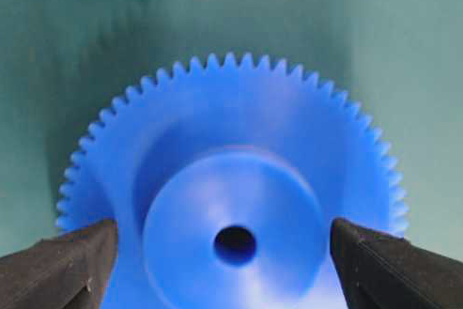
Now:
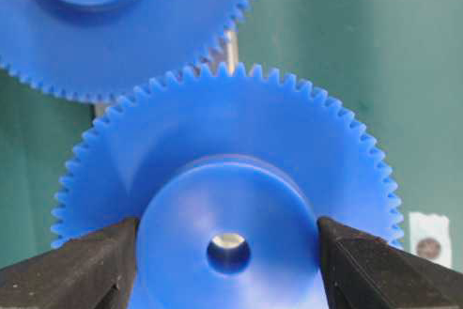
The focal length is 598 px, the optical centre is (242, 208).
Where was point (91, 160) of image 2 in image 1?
moved
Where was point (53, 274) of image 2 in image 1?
on the gripper
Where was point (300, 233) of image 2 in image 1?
moved
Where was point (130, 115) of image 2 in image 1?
moved
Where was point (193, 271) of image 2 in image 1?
moved
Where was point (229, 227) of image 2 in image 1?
moved
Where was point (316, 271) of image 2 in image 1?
moved
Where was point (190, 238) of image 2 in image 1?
moved
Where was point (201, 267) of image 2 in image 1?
moved
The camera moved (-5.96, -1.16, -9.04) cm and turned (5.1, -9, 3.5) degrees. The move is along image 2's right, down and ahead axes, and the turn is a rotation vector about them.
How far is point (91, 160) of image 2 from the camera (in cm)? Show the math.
In image 1: it moved, so can't triangulate
Depth ≈ 17.1 cm
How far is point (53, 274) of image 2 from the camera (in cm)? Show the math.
In image 1: it moves with the camera, so can't triangulate
Depth ≈ 11.5 cm
